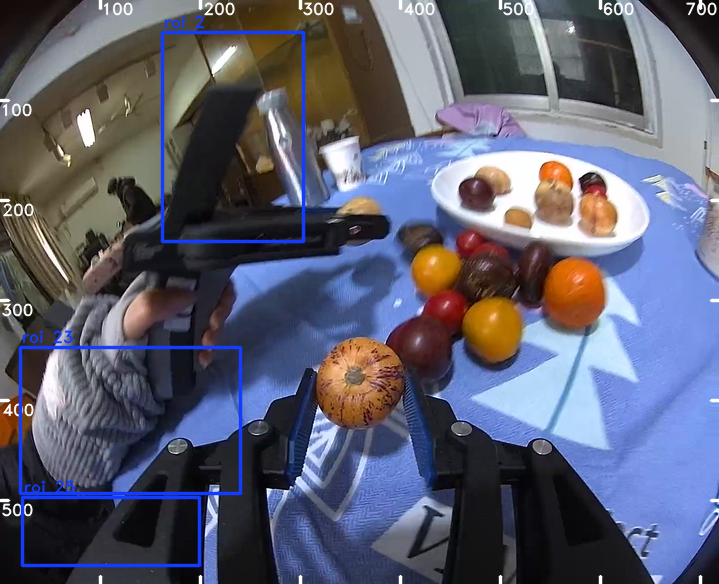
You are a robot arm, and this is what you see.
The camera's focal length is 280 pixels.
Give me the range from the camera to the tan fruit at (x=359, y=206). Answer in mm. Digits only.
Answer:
209
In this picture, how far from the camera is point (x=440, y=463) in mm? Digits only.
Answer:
67
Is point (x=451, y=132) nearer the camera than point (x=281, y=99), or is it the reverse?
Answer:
point (x=281, y=99)
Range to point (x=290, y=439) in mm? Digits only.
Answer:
75
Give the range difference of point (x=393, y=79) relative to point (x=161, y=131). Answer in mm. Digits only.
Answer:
-1873
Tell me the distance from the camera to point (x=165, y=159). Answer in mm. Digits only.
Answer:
3249
